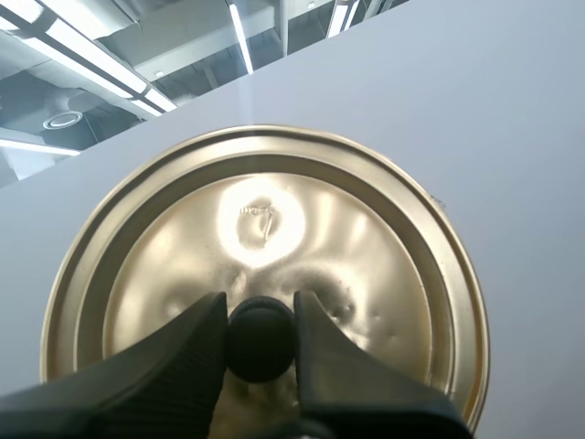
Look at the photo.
<question>camera-to-pixel (457, 69) minus camera-to-pixel (328, 336)? Give it in cm. Format: JSON</question>
<answer>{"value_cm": 22.7}</answer>
<question>In this picture, how far from the camera is pixel (569, 342)? Give it in cm. Format: JSON</question>
<answer>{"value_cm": 24.9}</answer>
<question>Please report the distance between the lens and pixel (320, 75). Give it in cm. Format: JSON</question>
<answer>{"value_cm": 31.2}</answer>
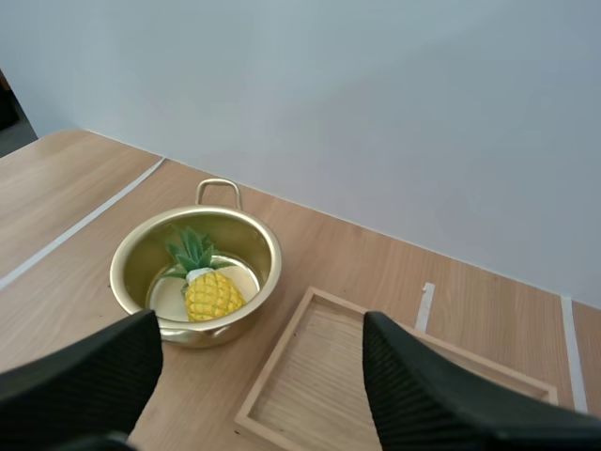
<question>In this picture, how far from the camera is pixel (17, 22)? Give it in cm. Format: JSON</question>
<answer>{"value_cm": 54.7}</answer>
<question>Please report the distance between the lens and pixel (499, 298). Give it in cm. Format: JSON</question>
<answer>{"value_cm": 45.2}</answer>
